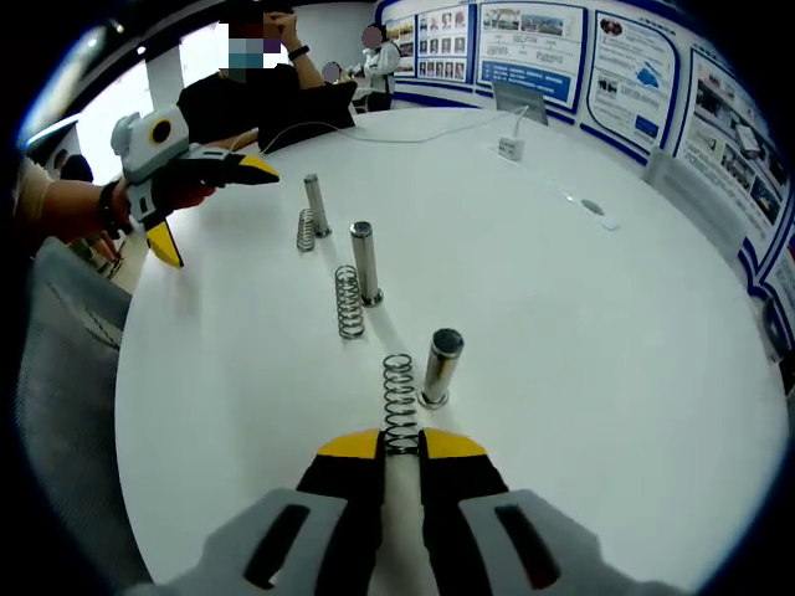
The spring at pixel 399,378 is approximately 1.6cm in width.
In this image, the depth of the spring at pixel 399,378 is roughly 14.1cm.
